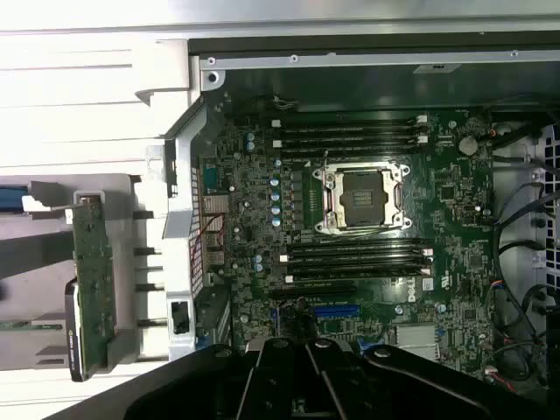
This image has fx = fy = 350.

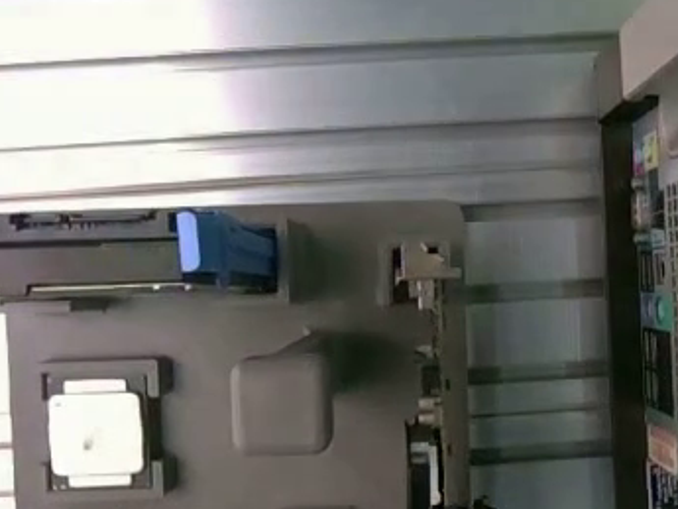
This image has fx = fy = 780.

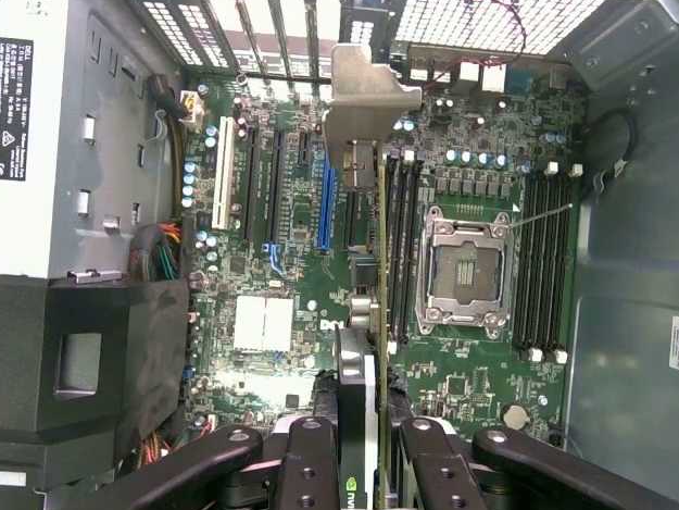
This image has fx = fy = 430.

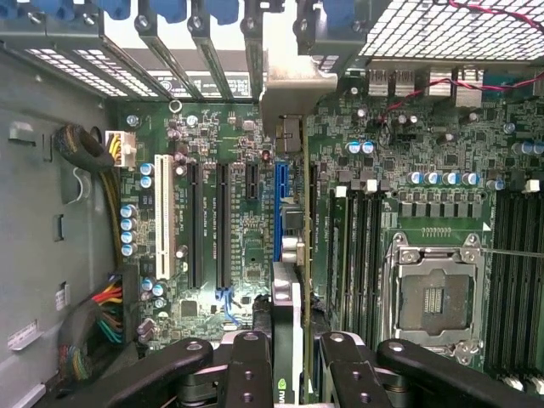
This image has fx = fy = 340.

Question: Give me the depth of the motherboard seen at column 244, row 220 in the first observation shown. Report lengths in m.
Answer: 0.358 m

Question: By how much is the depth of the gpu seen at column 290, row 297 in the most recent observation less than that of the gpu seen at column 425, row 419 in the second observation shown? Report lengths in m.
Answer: 0.168 m

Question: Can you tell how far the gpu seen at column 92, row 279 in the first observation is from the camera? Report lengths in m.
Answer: 0.311 m

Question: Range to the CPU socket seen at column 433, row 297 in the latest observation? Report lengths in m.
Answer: 0.249 m

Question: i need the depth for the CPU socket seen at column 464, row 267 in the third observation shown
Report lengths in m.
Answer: 0.345 m

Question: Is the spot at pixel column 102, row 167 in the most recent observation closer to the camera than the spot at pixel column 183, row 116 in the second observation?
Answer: yep

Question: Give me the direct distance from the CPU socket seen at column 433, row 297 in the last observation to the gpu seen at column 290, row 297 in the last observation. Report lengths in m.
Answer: 0.165 m

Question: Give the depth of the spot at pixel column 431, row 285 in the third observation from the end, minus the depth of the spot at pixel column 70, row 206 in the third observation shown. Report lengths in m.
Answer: 0.080 m

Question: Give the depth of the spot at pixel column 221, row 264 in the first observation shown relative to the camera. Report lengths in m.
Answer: 0.345 m

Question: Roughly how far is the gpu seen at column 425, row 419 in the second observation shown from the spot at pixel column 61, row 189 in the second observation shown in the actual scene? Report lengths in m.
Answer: 0.213 m

